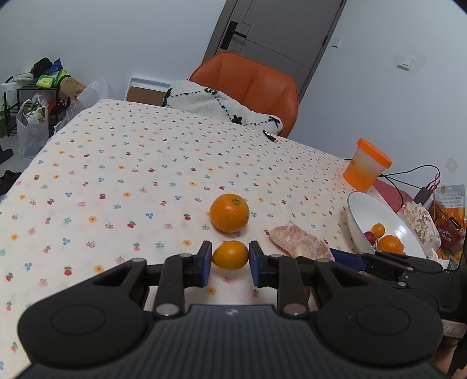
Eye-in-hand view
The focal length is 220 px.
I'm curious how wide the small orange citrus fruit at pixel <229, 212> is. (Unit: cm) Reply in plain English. Looks like 4 centimetres.
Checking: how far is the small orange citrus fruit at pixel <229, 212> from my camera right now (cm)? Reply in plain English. 20 centimetres or so.
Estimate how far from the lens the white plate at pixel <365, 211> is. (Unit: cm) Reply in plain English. Maybe 33 centimetres.
